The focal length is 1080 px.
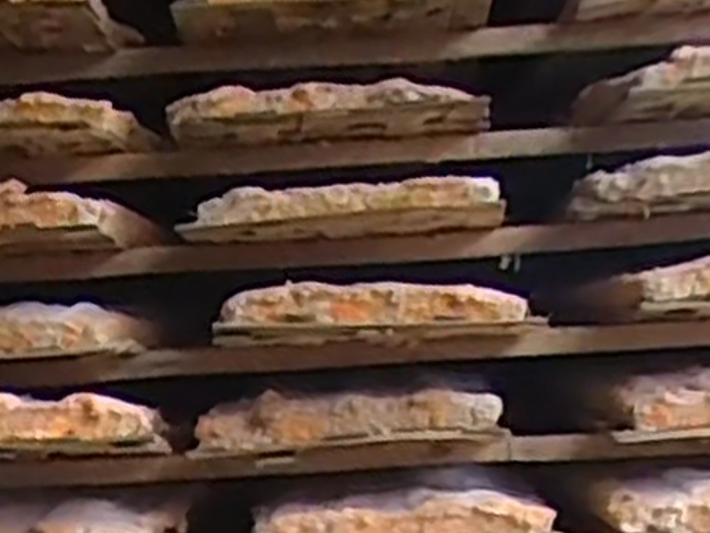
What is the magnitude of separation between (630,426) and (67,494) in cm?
42.8

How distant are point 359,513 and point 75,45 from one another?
41.4 cm

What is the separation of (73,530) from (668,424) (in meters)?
0.436

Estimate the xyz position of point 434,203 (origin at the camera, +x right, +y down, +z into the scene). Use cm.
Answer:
(5.7, -4.5, 78.5)

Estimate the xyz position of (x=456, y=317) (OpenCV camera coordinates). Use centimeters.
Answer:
(7.1, 3.6, 77.3)

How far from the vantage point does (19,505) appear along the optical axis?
82.5 centimetres

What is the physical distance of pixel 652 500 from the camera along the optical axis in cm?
79.2

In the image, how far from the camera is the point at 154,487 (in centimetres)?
85.0

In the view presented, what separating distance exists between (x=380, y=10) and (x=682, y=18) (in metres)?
0.285

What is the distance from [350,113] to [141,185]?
7.12 inches

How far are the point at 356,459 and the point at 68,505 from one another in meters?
0.223

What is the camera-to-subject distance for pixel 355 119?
0.814m

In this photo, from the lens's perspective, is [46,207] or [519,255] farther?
[519,255]

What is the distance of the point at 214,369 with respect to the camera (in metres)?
0.815

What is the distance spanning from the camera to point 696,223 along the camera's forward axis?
83.9 cm

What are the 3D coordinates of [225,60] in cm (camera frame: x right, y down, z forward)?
(-10.4, -16.5, 87.0)

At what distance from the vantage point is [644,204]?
0.824 meters

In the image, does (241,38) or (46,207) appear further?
(241,38)

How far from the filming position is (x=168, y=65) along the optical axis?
0.874 meters

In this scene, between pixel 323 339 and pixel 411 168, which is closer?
pixel 323 339

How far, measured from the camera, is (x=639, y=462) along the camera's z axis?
83.4 cm
